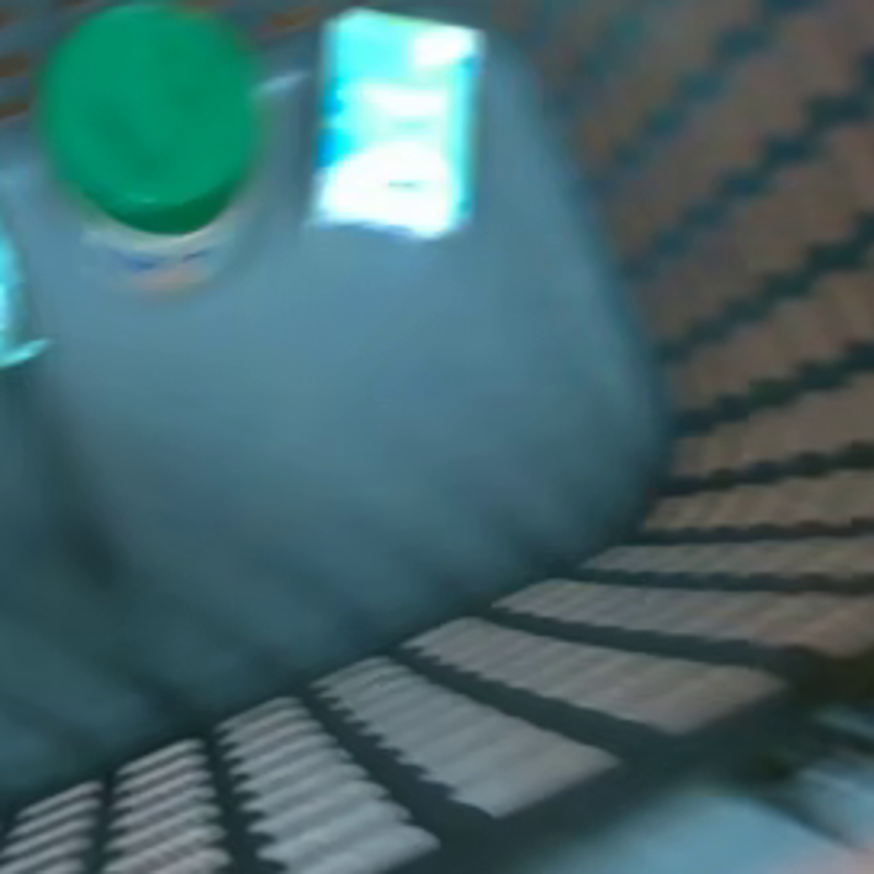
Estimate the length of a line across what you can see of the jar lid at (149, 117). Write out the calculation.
Real size ≈ 6.3 cm
Edge pixels: (43, 117), (255, 117)
Size in the image = 255 − 43 = 212 px
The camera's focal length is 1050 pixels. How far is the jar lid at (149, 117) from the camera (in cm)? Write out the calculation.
Depth = focal length × real size / size in the image = 1050 × 6.3 / 212 = 31.2 cm
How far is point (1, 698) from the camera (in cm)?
37.5
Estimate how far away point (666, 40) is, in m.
0.341
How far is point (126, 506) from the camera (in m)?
0.387
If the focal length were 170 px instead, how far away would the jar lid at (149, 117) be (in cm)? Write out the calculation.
Depth = focal length × real size / size in the image = 170 × 6.3 / 212 = 5.1 cm
